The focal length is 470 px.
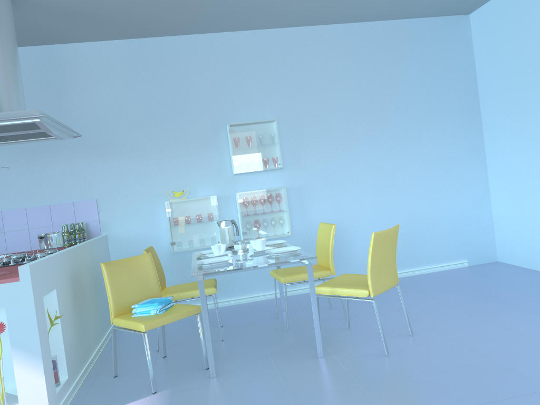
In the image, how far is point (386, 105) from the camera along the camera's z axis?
14.9ft

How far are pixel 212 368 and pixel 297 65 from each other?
2.91 meters

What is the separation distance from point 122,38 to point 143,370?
282cm

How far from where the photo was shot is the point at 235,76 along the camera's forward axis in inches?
170

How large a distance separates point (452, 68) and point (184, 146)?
108 inches

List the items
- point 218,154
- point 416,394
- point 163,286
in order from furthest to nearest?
point 218,154 > point 163,286 > point 416,394

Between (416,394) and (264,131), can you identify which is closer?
(416,394)

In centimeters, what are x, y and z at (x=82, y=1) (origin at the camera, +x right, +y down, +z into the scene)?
(-133, -142, 332)

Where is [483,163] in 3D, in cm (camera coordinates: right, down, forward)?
(215, -39, 472)

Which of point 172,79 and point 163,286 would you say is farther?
point 172,79

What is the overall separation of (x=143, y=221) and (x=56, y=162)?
35.3 inches

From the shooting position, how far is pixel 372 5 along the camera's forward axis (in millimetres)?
4088

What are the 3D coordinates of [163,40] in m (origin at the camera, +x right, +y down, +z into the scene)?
(-0.96, -1.46, 4.21)

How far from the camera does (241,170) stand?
13.7 feet

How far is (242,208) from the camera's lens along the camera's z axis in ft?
13.7

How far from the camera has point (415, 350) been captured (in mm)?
2658

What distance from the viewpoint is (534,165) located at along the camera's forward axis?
4008mm

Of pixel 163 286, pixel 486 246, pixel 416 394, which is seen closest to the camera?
pixel 416 394

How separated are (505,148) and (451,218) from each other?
2.69ft

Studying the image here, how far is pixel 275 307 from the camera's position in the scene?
370cm

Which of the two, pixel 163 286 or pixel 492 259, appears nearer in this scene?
pixel 163 286

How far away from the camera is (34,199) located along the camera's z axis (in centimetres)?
405

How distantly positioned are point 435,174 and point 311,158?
1269 millimetres
